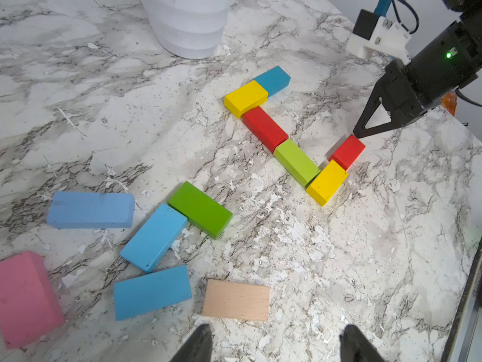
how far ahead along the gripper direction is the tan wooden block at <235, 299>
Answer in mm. approx. 87 millimeters
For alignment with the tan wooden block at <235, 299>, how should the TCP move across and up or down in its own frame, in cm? left: 3.6 centimeters, down: 7.9 centimeters
